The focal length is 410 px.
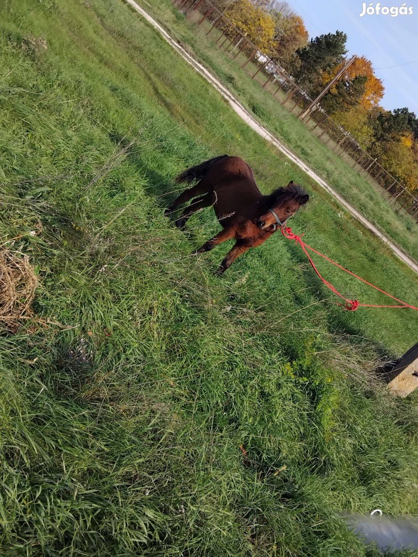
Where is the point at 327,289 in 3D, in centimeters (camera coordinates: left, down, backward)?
(-242, 21, -827)

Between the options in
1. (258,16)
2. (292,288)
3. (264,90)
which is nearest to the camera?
(292,288)

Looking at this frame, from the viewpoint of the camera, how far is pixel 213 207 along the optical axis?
230 inches

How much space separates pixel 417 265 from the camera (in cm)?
2053

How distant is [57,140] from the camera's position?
5.04m

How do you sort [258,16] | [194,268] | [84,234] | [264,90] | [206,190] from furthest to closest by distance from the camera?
[258,16]
[264,90]
[206,190]
[194,268]
[84,234]

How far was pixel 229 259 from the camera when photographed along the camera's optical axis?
18.3 feet

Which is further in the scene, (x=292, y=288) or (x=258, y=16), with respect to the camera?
(x=258, y=16)

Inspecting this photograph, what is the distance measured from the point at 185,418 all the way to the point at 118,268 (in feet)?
5.18

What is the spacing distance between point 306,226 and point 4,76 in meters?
7.73

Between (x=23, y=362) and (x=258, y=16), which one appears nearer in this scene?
(x=23, y=362)

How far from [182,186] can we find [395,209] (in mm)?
30682

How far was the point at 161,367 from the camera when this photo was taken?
3709mm

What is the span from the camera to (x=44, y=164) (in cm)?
453

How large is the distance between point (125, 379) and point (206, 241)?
3.06m

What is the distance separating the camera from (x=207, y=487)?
9.98 ft

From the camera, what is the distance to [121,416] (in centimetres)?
304

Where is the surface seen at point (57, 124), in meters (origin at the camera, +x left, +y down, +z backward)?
(2.00, -2.04, -5.37)

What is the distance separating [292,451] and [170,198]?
13.1 feet

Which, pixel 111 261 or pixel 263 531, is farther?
pixel 111 261

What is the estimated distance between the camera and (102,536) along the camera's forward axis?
2342mm

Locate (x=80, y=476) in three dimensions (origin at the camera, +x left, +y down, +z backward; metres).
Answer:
(0.79, 1.23, -2.52)

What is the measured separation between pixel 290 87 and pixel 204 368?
36.5 meters
